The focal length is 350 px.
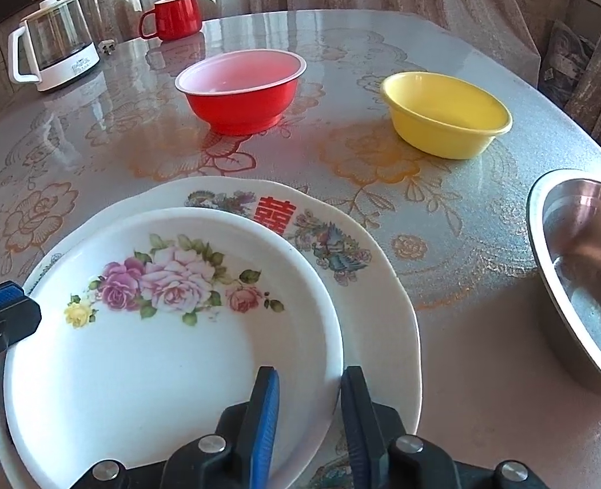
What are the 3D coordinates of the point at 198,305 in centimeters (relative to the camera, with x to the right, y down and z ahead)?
(-4.8, 2.8, 15.9)

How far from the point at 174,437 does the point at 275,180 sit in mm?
182

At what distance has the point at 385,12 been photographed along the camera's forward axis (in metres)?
0.66

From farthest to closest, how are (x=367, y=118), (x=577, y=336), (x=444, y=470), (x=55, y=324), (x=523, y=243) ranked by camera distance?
(x=367, y=118) > (x=523, y=243) > (x=55, y=324) > (x=577, y=336) > (x=444, y=470)

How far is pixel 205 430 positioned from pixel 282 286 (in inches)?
2.75

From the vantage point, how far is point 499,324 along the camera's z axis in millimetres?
169

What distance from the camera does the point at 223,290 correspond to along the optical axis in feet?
0.52

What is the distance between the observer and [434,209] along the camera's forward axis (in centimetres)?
22.8

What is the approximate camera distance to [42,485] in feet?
0.30

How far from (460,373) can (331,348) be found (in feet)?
0.26

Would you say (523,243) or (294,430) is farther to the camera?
(523,243)

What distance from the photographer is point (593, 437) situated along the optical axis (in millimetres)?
118

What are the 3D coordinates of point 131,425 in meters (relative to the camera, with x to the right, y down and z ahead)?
(-0.076, 0.078, 0.128)

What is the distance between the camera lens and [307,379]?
12.2cm

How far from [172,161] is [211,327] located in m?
0.18

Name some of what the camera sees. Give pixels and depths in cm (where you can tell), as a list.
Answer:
- glass kettle (54, 43)
- yellow bowl (446, 113): 29.9 cm
- red mug (172, 17): 52.4 cm
- red bowl (240, 90)

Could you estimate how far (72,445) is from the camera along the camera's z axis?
0.11 meters

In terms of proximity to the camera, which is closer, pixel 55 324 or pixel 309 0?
pixel 55 324
